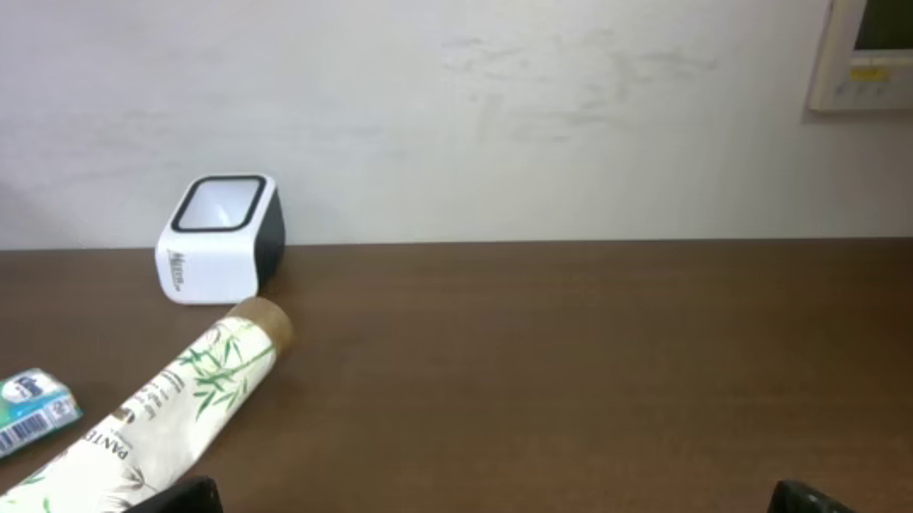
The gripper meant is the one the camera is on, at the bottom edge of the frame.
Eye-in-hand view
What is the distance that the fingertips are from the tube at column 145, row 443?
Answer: 280 millimetres
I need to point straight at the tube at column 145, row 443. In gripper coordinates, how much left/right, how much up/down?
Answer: left by 189 millimetres, then down by 122 millimetres
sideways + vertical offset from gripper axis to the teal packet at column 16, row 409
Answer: left by 299 millimetres, then down by 131 millimetres
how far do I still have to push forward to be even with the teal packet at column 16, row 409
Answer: 211 millimetres
